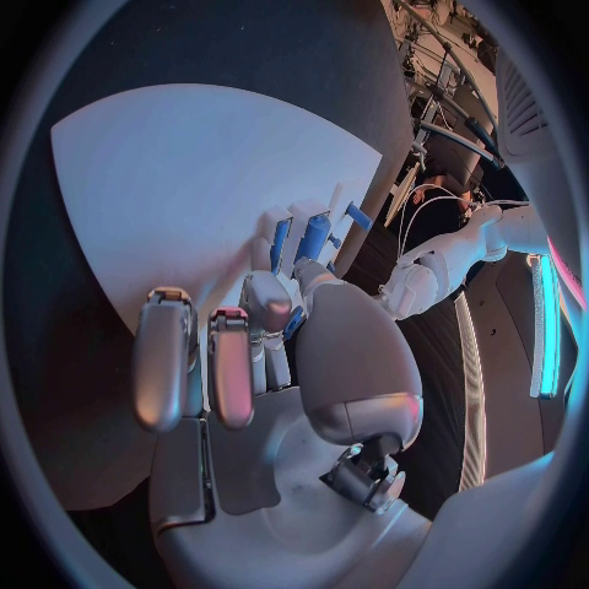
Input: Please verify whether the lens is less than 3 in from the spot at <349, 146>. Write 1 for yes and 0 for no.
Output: 0
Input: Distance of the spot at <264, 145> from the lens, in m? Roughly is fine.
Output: Somewhere near 0.09 m.
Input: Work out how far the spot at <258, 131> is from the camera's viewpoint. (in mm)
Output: The camera is 79 mm from the spot at <258, 131>.
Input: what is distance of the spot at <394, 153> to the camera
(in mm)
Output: 323 mm, roughly.
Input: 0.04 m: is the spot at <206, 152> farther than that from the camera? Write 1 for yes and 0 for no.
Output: 1
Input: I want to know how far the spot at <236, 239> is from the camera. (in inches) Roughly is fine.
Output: I'd estimate 5 in.
